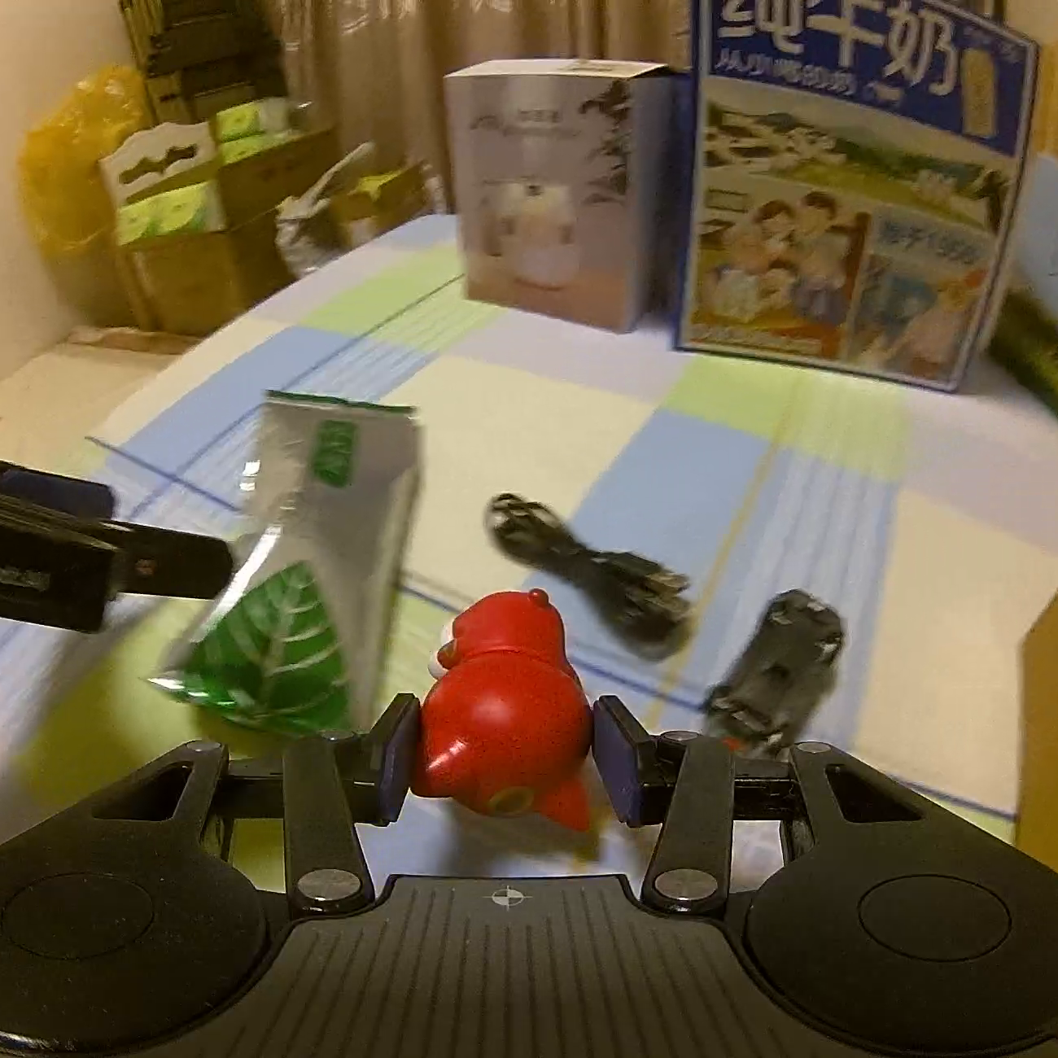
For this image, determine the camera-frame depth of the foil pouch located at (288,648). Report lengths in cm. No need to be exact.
20

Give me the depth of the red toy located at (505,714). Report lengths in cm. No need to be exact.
12

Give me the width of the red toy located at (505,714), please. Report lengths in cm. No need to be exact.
4

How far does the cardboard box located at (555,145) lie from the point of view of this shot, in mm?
312

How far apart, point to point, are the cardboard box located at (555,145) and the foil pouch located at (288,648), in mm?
325

